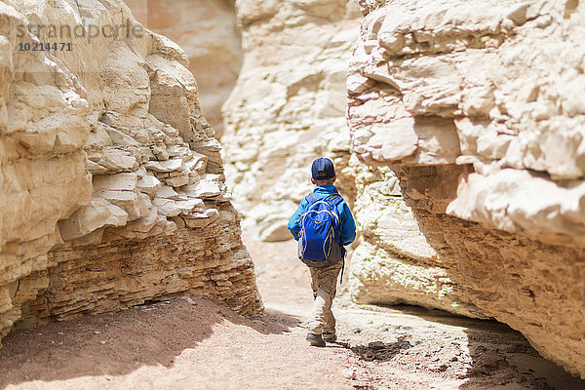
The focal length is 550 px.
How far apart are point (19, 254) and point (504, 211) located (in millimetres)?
2980

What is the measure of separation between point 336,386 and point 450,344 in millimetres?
2018

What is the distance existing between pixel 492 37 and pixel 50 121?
9.14 feet

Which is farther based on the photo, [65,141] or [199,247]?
[199,247]

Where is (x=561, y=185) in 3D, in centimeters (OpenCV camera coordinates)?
(129, -4, 266)

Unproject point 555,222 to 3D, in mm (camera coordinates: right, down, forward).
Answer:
(1234, 130, 2604)

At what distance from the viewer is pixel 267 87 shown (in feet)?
45.8

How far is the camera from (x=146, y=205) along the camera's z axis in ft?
15.1

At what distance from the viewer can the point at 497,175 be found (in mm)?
3002

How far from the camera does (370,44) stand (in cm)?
396

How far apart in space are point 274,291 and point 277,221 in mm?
3546

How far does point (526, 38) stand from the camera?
3068mm

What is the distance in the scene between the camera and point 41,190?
362 cm

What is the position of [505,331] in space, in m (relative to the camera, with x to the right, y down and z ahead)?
(2.23, 1.42, 5.80)

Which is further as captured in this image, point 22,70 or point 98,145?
point 98,145

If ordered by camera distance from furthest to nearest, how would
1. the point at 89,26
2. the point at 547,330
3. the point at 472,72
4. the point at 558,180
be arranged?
the point at 89,26, the point at 547,330, the point at 472,72, the point at 558,180

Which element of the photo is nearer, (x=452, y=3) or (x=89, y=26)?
(x=452, y=3)

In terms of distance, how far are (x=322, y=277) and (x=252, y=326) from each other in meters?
0.89

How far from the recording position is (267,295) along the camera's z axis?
28.0 ft

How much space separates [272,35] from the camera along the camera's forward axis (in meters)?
14.2

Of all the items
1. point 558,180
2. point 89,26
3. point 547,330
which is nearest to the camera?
point 558,180

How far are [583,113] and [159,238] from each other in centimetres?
353

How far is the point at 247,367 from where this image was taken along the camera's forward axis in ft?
13.0
